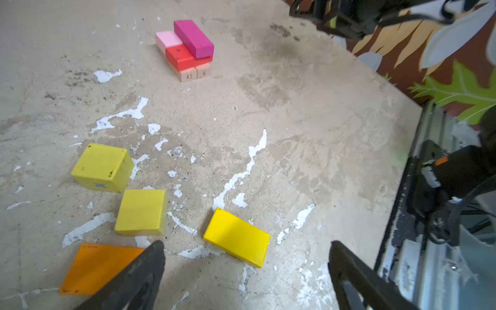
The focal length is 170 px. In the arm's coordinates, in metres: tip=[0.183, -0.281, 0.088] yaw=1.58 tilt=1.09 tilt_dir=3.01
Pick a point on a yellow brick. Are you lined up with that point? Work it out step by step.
Yellow brick: pixel (238, 238)
Going straight down, the gripper lands at: (222, 265)
Offset right in the image ≈ 0.011 m
Offset up in the image ≈ 0.019 m
Image right, in the arm's axes = (cos(yaw), sin(yaw)) = (cos(1.58), sin(1.58)) = (-0.009, 1.000)
Image up, in the arm's axes = (-sin(yaw), cos(yaw)) = (-1.000, -0.009)
Move = offset right × image right + offset up × image up = 0.011 × (-0.009, 1.000) + 0.019 × (-1.000, -0.009) = (-0.019, 0.011) m
Target = tip + move = (0.183, -0.281) + (-0.019, 0.011) = (0.164, -0.270) m
Length of the move = √((-0.019)² + 0.011²) = 0.022 m
Lined up (within 0.02 m)? 0.022 ≥ 0.02, so no
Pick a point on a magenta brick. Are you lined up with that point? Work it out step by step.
Magenta brick: pixel (193, 37)
Going straight down, the gripper lands at: (222, 265)
Offset right in the image ≈ -0.066 m
Offset up in the image ≈ 0.248 m
Image right, in the arm's axes = (cos(yaw), sin(yaw)) = (cos(1.58), sin(1.58)) = (-0.009, 1.000)
Image up, in the arm's axes = (-sin(yaw), cos(yaw)) = (-1.000, -0.009)
Move = offset right × image right + offset up × image up = -0.066 × (-0.009, 1.000) + 0.248 × (-1.000, -0.009) = (-0.247, -0.068) m
Target = tip + move = (0.183, -0.281) + (-0.247, -0.068) = (-0.064, -0.349) m
Length of the move = √((-0.247)² + (-0.068)²) = 0.256 m
Lined up (within 0.02 m)? 0.256 ≥ 0.02, so no
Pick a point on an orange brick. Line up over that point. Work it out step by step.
Orange brick: pixel (99, 268)
Going straight down, the gripper lands at: (222, 265)
Offset right in the image ≈ -0.090 m
Offset up in the image ≈ -0.003 m
Image right, in the arm's axes = (cos(yaw), sin(yaw)) = (cos(1.58), sin(1.58)) = (-0.009, 1.000)
Image up, in the arm's axes = (-sin(yaw), cos(yaw)) = (-1.000, -0.009)
Move = offset right × image right + offset up × image up = -0.090 × (-0.009, 1.000) + (-0.003) × (-1.000, -0.009) = (0.004, -0.090) m
Target = tip + move = (0.183, -0.281) + (0.004, -0.090) = (0.187, -0.371) m
Length of the move = √(0.004² + (-0.090)²) = 0.090 m
Lined up already (within 0.02 m)? 0.090 ≥ 0.02, so no
